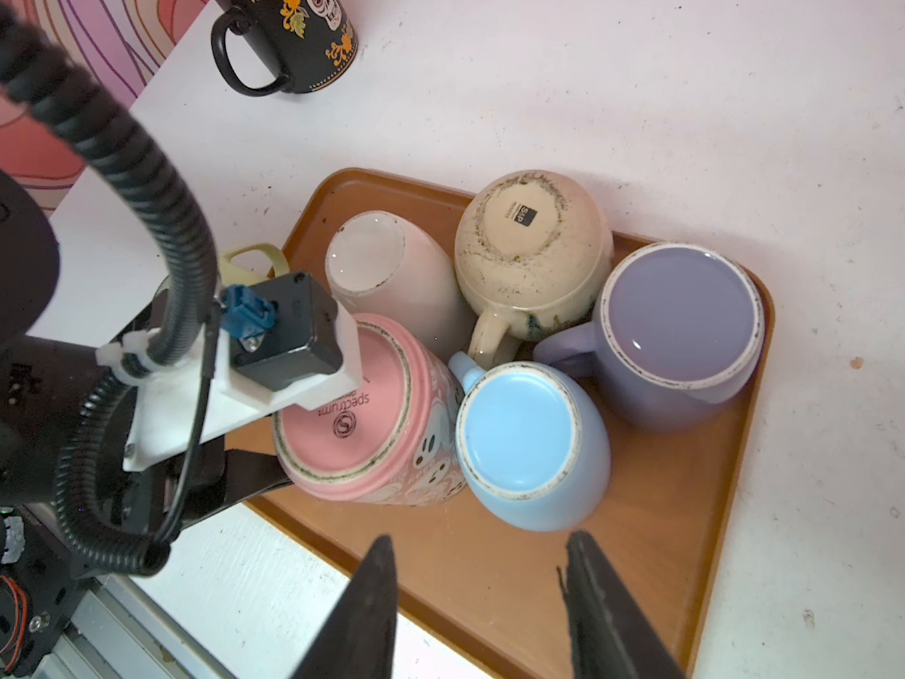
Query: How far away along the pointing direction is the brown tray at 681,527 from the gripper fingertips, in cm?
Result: About 12.3 centimeters
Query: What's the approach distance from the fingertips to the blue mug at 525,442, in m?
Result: About 0.100 meters
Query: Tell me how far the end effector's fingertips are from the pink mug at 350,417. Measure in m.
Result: About 0.141 meters
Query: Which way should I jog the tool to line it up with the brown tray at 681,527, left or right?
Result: Right
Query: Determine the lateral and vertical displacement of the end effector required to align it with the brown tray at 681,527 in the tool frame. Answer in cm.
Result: Right 11.8 centimeters, then down 14.5 centimeters
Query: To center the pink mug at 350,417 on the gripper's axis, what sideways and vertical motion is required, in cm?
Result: Left 6.3 centimeters, then down 6.0 centimeters
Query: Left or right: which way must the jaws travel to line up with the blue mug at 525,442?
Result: Right
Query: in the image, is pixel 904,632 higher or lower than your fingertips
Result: Lower
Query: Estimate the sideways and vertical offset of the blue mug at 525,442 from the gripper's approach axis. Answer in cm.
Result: Right 2.1 centimeters, then down 6.3 centimeters
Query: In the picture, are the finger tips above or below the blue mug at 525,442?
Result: Below
